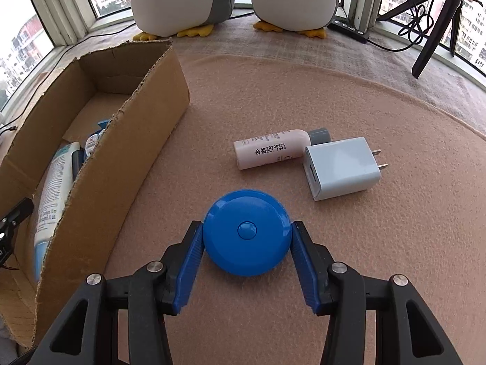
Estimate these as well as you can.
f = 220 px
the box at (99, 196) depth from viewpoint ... 10.5 cm
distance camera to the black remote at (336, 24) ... 25.8 cm
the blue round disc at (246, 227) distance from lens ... 11.1 cm
